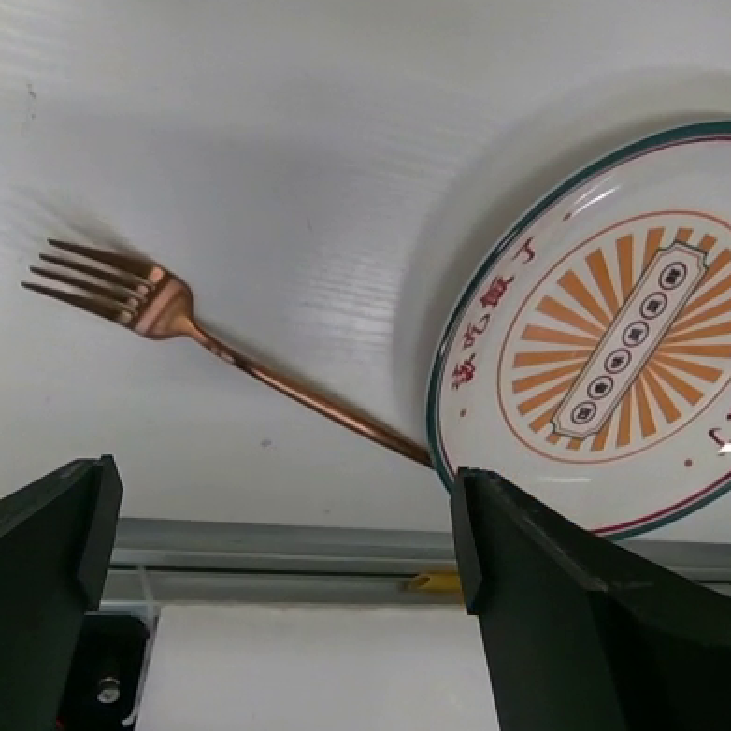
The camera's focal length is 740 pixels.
In gripper-forward terms, how far away is the fork near (126, 288) from the tips? Use centimeters. 11.2 cm
Determine how far the end effector tips are from the patterned plate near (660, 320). Use centimeters. 23.3 cm
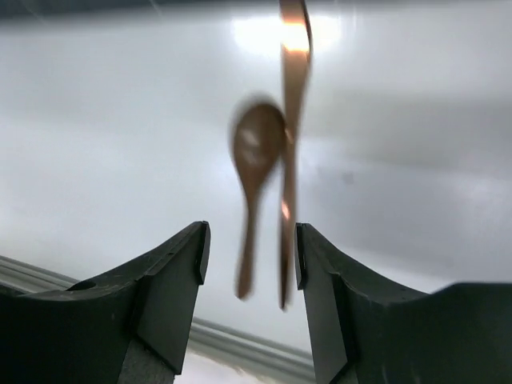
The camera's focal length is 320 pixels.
In gripper-forward terms, how far away is the brown spoon near (258, 136) from the tips? Use centimeters. 5.9 cm
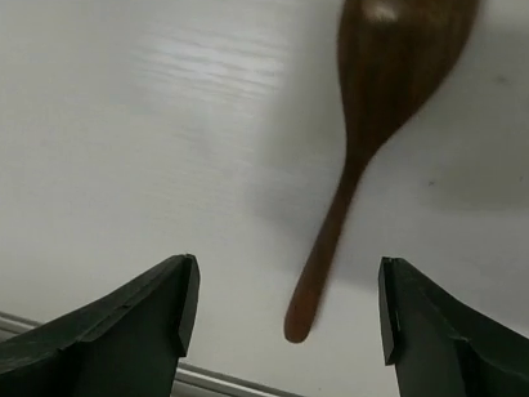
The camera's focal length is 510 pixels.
In gripper-forward terms, how far away is the brown spoon from the tips? Use centimeters. 3.1 cm
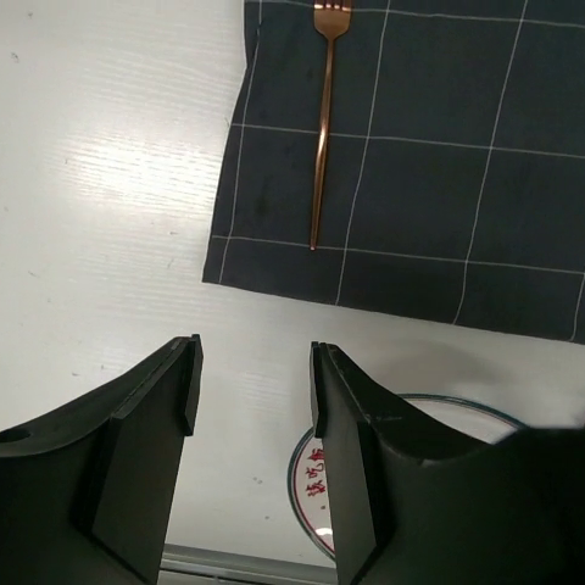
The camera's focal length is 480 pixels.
In gripper-forward terms, how far away is the cloth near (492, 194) from the tips? Use centimeters. 21.6 cm
